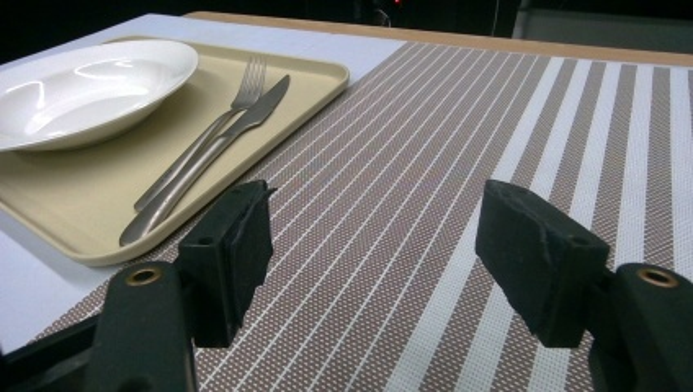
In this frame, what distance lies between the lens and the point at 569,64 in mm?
318

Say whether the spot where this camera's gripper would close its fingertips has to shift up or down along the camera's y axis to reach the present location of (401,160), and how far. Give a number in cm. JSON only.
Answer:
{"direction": "up", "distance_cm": 3.2}

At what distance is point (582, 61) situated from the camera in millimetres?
322

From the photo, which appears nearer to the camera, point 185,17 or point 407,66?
point 407,66

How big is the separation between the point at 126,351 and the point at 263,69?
1.165 feet

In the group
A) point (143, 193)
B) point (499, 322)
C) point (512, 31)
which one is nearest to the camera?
point (499, 322)

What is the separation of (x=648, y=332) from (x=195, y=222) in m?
0.206

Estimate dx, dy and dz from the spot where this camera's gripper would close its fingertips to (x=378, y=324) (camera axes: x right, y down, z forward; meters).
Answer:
(0.005, 0.046, 0.040)

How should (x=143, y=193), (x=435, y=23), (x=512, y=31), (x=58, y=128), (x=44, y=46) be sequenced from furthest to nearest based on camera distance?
1. (x=435, y=23)
2. (x=512, y=31)
3. (x=44, y=46)
4. (x=58, y=128)
5. (x=143, y=193)

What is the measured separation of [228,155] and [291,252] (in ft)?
0.354

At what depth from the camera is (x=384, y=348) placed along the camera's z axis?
0.144m

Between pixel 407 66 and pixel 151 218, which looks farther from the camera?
pixel 407 66

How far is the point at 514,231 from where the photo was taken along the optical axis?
8.7 cm

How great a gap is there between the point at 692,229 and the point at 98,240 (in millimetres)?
318

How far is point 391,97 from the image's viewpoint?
12.04 inches

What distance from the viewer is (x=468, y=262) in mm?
170

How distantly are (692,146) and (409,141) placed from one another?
0.580 feet

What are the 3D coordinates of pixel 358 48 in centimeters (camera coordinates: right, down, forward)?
(1.5, -16.8, 40.0)

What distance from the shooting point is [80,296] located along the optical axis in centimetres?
18.0

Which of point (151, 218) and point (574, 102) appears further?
point (574, 102)

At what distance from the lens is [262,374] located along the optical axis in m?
0.141

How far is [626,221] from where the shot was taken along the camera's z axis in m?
0.183

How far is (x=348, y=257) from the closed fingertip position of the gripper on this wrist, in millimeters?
72

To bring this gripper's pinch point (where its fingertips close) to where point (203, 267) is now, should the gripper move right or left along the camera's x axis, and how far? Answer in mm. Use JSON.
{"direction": "left", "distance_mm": 38}

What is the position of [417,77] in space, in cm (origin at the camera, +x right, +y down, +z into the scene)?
(6.8, -11.1, 33.0)

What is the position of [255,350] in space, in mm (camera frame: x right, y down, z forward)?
(-38, 65, 149)

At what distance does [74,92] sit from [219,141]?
0.670 feet
